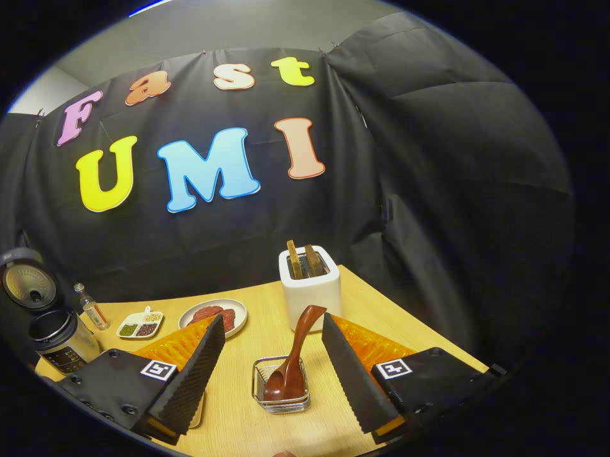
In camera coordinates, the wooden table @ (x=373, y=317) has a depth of 17.1 inches.
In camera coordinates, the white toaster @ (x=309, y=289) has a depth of 15.0 inches.
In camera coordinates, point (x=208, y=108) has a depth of 25.3 inches.
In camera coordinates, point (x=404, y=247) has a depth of 31.0 inches.
